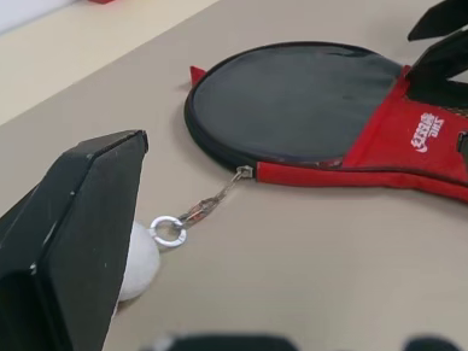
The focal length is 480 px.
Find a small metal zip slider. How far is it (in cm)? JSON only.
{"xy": [199, 211], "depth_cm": 28.3}
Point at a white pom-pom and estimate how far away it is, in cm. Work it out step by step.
Position in the image: (142, 259)
Endpoints: (136, 296), (148, 232)
Apparent size = √((148 - 136)² + (296 - 232)²) = 65 px
Physical size ≈ 3.2 cm
Distance from the camera = focal length · physical size / apparent size = 480 · 3.2 / 65 = 23.6 cm
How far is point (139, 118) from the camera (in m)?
0.377
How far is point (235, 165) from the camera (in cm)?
31.4
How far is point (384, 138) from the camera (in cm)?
32.7
